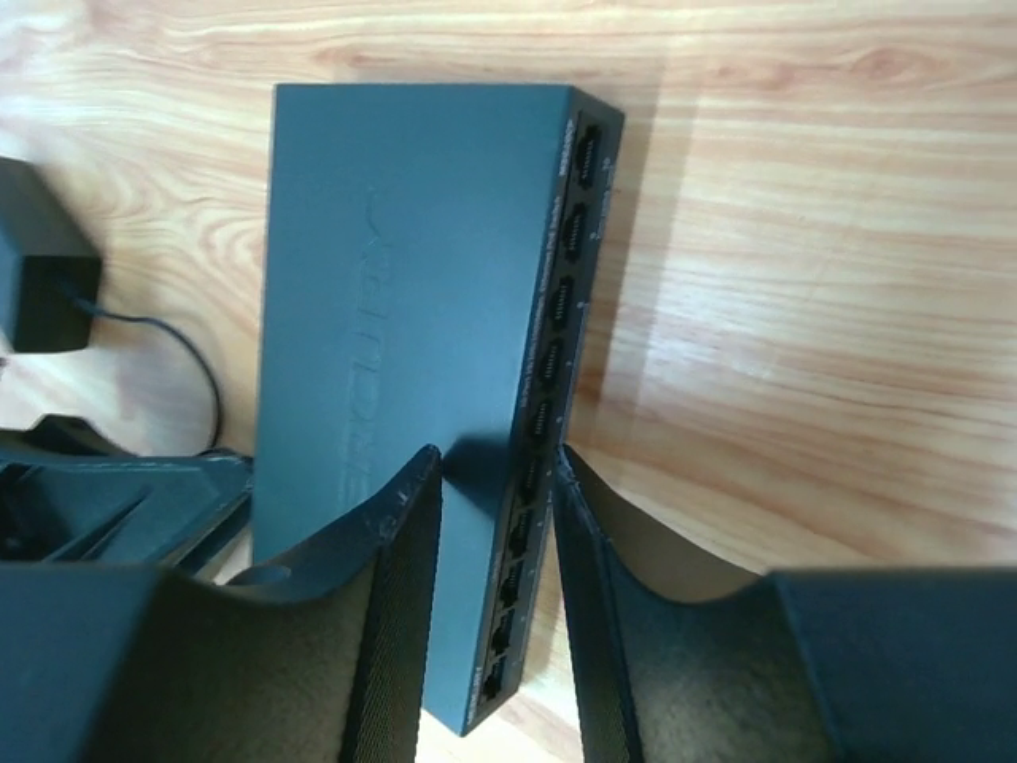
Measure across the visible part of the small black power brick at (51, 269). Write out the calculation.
True size ≈ 9.0 cm
Opposite edges: (51, 189), (51, 352)
Size in pixels = 352 − 189 = 163 px
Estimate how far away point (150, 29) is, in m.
0.26
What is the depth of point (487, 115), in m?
0.13
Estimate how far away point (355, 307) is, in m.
0.16
